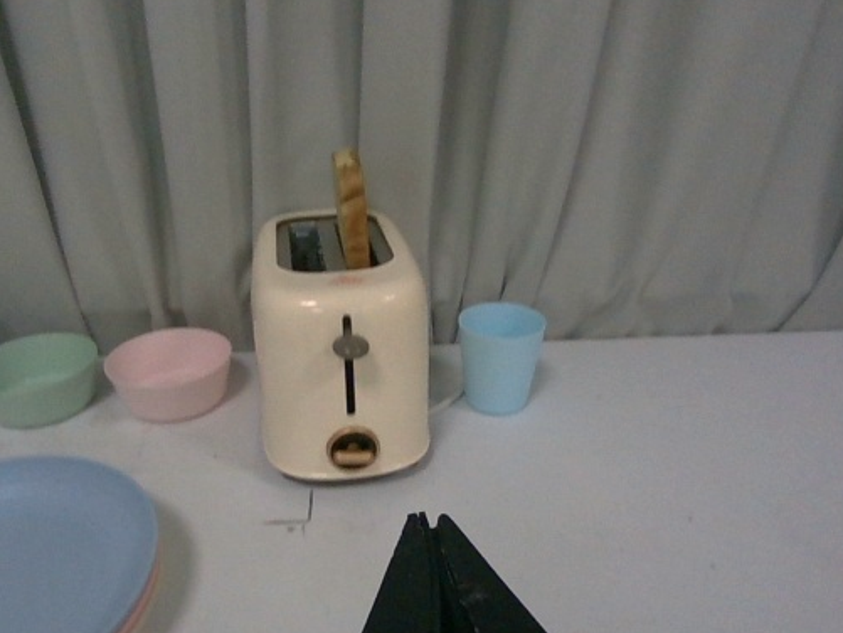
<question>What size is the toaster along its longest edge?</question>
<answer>0.198 m.</answer>
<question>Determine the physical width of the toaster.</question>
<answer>0.122 m.</answer>
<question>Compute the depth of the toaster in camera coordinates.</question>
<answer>0.450 m.</answer>
